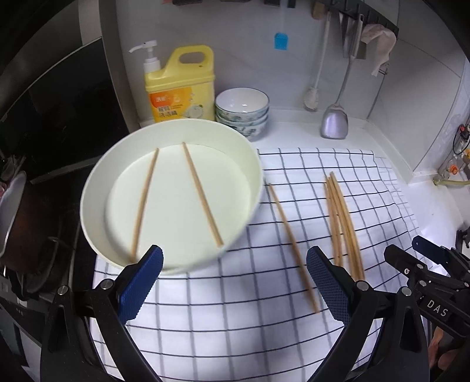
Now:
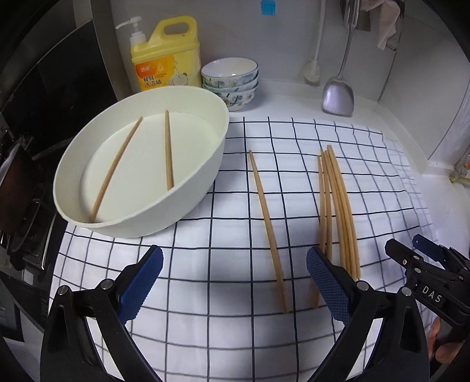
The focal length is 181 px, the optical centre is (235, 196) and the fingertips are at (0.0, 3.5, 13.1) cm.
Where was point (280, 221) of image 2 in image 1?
[303, 243]
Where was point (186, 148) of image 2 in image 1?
[215, 184]
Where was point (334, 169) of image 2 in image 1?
[338, 194]
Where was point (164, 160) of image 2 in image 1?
[196, 196]
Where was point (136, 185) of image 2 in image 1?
[175, 222]
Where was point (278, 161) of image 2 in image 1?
[294, 191]
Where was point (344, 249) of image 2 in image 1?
[351, 259]
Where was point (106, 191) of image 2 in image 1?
[142, 228]
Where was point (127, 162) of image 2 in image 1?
[156, 196]
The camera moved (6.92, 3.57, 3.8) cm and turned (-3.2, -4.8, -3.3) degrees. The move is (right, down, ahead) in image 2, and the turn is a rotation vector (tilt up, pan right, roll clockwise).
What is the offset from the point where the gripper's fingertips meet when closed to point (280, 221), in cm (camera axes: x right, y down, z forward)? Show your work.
Match in image 1: (303, 243)
Lens distortion: too large to triangulate
Depth by eye ≈ 22.3 cm
Right of the camera ≈ 5.7 cm
Down from the camera ≈ 3.1 cm
Offset = (right, down, depth) − fingertips = (5.7, 3.1, 22.3) − (0.0, 3.5, 13.1) = (5.7, -0.4, 9.2) cm
Between the fingers? no
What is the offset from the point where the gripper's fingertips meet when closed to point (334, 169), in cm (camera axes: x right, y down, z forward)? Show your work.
Match in image 1: (338, 194)
Lens distortion: too large to triangulate
Depth by eye ≈ 26.2 cm
Right of the camera ≈ 16.3 cm
Down from the camera ≈ -4.4 cm
Offset = (right, down, depth) − fingertips = (16.3, -4.4, 26.2) − (0.0, 3.5, 13.1) = (16.3, -7.9, 13.1) cm
Between the fingers? no
